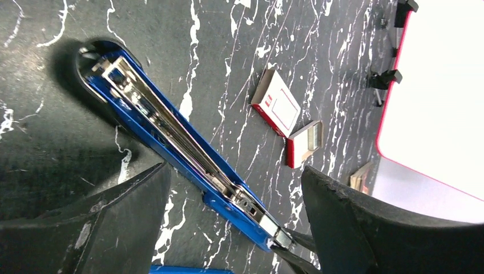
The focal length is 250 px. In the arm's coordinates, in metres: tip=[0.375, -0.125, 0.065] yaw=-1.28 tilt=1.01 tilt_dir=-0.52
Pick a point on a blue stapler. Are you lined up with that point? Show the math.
Blue stapler: at (111, 77)
Where the gripper would land if lowered straight down: (207, 160)
Offset right in the picture ≈ -0.052 m
Offset up in the picture ≈ 0.053 m
Picture right, in the arm's axes = (cos(yaw), sin(yaw)) = (cos(-1.28), sin(-1.28)) = (0.287, -0.958)
Picture up, in the arm's axes = (-sin(yaw), cos(yaw)) = (0.958, 0.287)
Move = offset right × picture right + offset up × picture up = -0.052 × (0.287, -0.958) + 0.053 × (0.958, 0.287) = (0.036, 0.065) m
Goal = tip + move = (0.375, -0.125) + (0.036, 0.065) = (0.411, -0.060) m
Distance to move = √(0.036² + 0.065²) = 0.074 m
Lined up (within 0.02 m)? 0.074 ≥ 0.02, so no
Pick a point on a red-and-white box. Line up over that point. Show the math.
Red-and-white box: at (274, 103)
Where the gripper would land if lowered straight down: (207, 160)
Offset right in the picture ≈ 0.101 m
Offset up in the picture ≈ 0.028 m
Picture right, in the arm's axes = (cos(yaw), sin(yaw)) = (cos(-1.28), sin(-1.28)) = (0.287, -0.958)
Picture up, in the arm's axes = (-sin(yaw), cos(yaw)) = (0.958, 0.287)
Move = offset right × picture right + offset up × picture up = 0.101 × (0.287, -0.958) + 0.028 × (0.958, 0.287) = (0.056, -0.089) m
Goal = tip + move = (0.375, -0.125) + (0.056, -0.089) = (0.431, -0.214) m
Distance to move = √(0.056² + (-0.089)²) = 0.105 m
Lined up before moving (within 0.02 m)? 0.105 ≥ 0.02, so no
